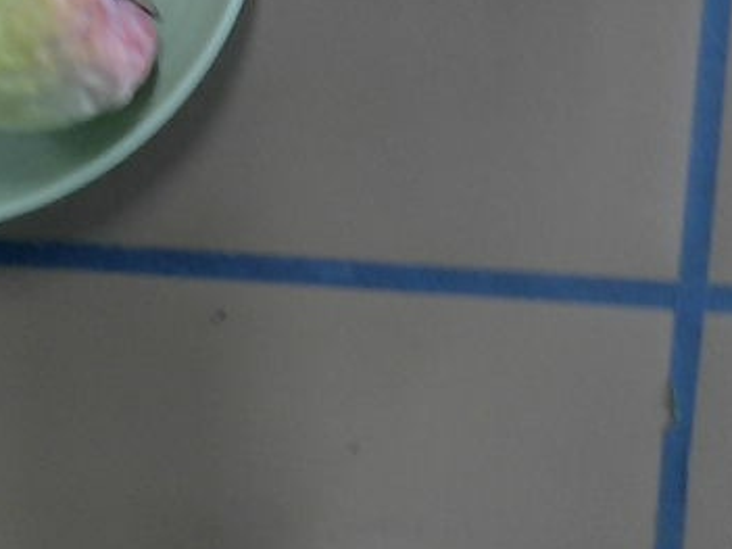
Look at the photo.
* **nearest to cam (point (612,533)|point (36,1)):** Point (36,1).
